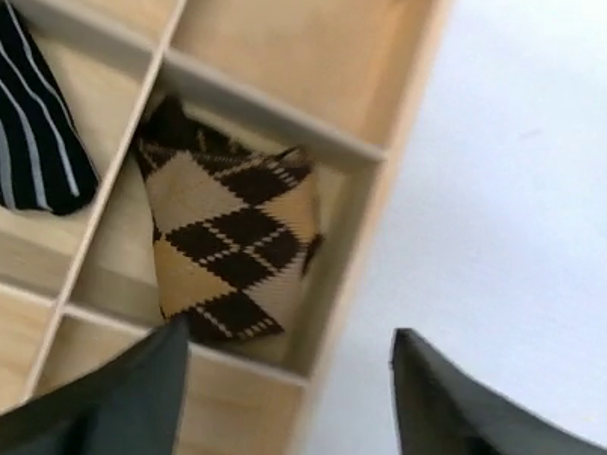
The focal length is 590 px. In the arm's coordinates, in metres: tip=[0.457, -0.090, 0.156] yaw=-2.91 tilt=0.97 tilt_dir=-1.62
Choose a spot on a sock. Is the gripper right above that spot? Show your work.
Sock: pixel (5, 127)
Where the gripper would land: (210, 317)
Offset right in the image ≈ -0.079 m
Offset up in the image ≈ 0.073 m
Image right, in the arm's axes = (cos(yaw), sin(yaw)) = (cos(-2.91), sin(-2.91)) = (-0.973, -0.230)
Image up, in the arm's axes = (-sin(yaw), cos(yaw)) = (0.230, -0.973)
Move = offset right × image right + offset up × image up = -0.079 × (-0.973, -0.230) + 0.073 × (0.230, -0.973) = (0.094, -0.053) m
Goal = tip + move = (0.457, -0.090) + (0.094, -0.053) = (0.551, -0.143) m
Length of the move = √(0.094² + (-0.053)²) = 0.108 m
Lined up (within 0.02 m)? 0.108 ≥ 0.02, so no
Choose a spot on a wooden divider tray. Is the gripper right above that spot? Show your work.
Wooden divider tray: pixel (290, 15)
Where the gripper would land: (210, 317)
Offset right in the image ≈ 0.047 m
Offset up in the image ≈ 0.152 m
Image right, in the arm's axes = (cos(yaw), sin(yaw)) = (cos(-2.91), sin(-2.91)) = (-0.973, -0.230)
Image up, in the arm's axes = (-sin(yaw), cos(yaw)) = (0.230, -0.973)
Move = offset right × image right + offset up × image up = 0.047 × (-0.973, -0.230) + 0.152 × (0.230, -0.973) = (-0.011, -0.159) m
Goal = tip + move = (0.457, -0.090) + (-0.011, -0.159) = (0.446, -0.249) m
Length of the move = √((-0.011)² + (-0.159)²) = 0.159 m
Lined up (within 0.02 m)? 0.159 ≥ 0.02, so no
